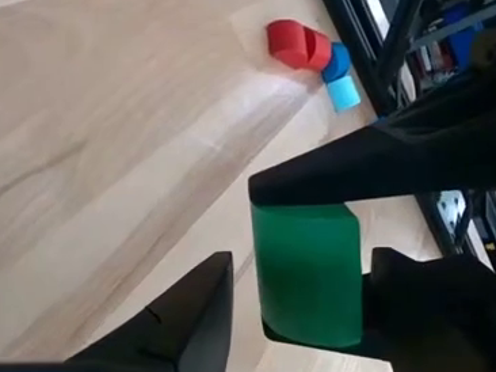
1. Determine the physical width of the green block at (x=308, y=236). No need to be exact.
1 inch
